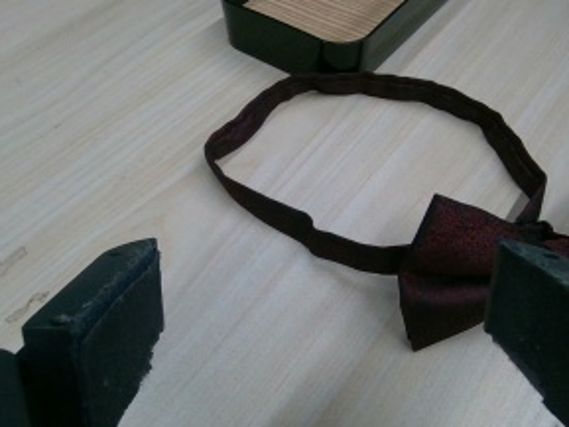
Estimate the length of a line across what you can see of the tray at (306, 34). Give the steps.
Actual size ≈ 10.8 cm
Edge pixels: (229, 36), (408, 36)
Size in pixels = 408 - 229 = 179 px
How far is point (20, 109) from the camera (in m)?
0.240
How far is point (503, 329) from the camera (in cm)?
9.1
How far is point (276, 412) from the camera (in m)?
0.151
